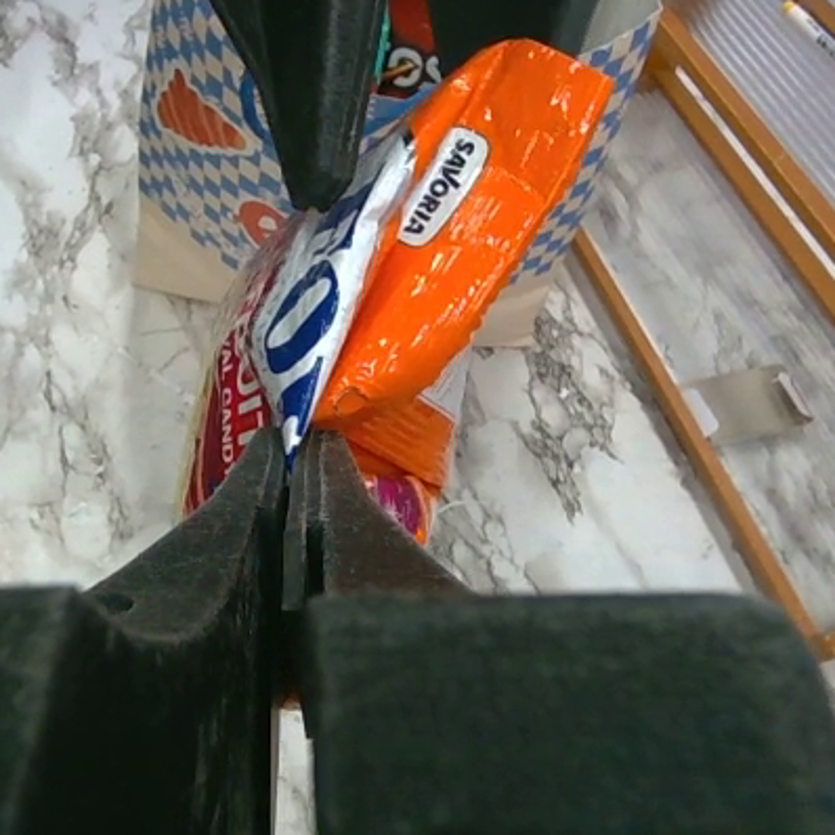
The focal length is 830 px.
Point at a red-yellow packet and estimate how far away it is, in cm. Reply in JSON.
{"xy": [506, 154], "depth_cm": 14.4}
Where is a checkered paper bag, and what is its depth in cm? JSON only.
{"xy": [212, 191], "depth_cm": 41.4}
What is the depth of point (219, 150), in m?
0.381
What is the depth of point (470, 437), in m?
0.522
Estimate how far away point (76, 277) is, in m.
0.563
